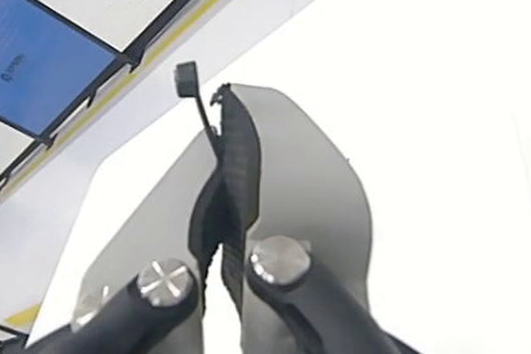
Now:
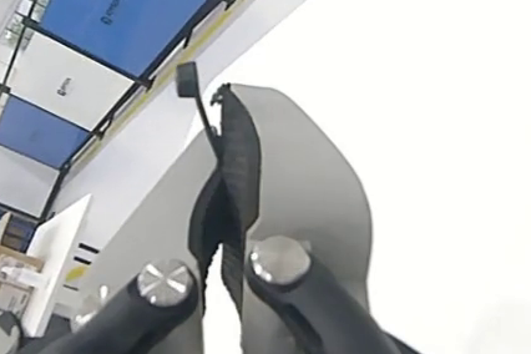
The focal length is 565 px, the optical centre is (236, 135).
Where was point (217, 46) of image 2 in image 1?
[120, 108]
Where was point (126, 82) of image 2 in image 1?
[25, 140]
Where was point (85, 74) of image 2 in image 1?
out of view
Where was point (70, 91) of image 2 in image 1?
out of view
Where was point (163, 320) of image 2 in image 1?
on the gripper
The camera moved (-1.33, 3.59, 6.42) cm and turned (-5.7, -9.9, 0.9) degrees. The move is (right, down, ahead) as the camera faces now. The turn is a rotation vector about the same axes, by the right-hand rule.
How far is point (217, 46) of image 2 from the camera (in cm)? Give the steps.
In image 1: (120, 108)
Lens distortion: small
Without the rotation = (120, 108) rotated by (5.7, 9.9, -0.9) degrees = (218, 53)
Shift in y = 53 - 46 = 7 px, too small to triangulate
Depth ~ 319.1 cm
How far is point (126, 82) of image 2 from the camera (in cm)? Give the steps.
In image 1: (25, 140)
Lens distortion: small
Without the rotation = (25, 140) rotated by (5.7, 9.9, -0.9) degrees = (130, 87)
Shift in y = 87 - 82 = 5 px, too small to triangulate
Depth ~ 433.7 cm
